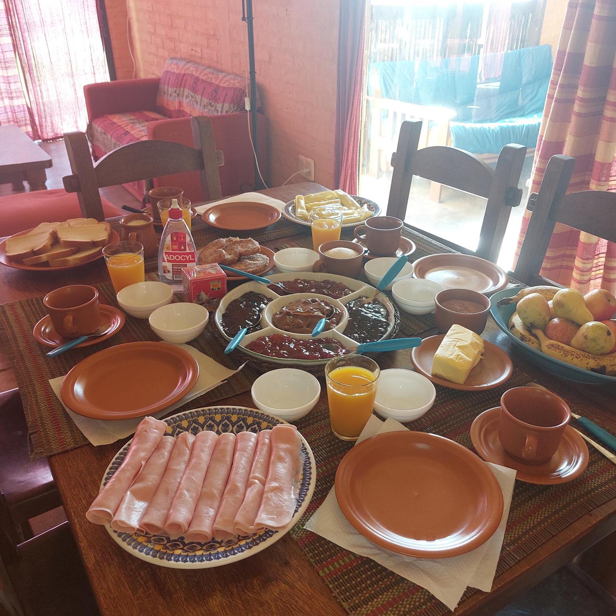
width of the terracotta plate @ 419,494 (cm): 20.0
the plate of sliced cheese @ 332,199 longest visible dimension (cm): 21.6
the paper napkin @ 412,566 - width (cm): 20.4
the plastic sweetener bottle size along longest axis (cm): 16.4
